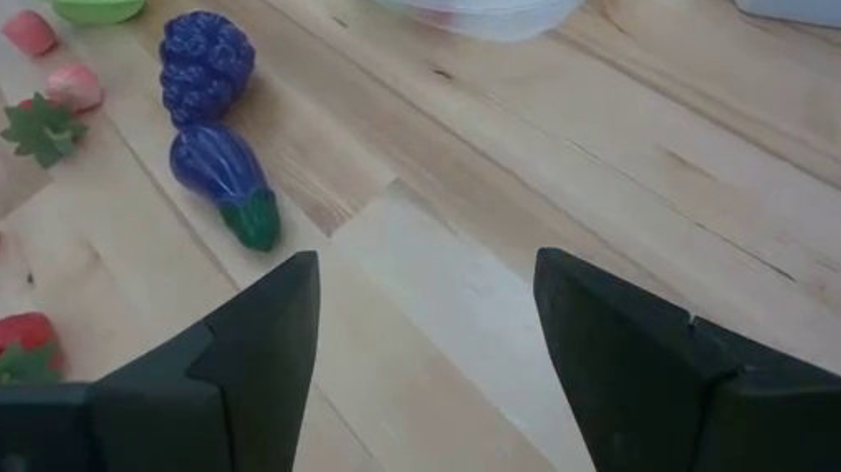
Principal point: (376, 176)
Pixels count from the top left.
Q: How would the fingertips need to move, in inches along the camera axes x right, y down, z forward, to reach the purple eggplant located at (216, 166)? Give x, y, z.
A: (-3.3, -0.9, 5.4)
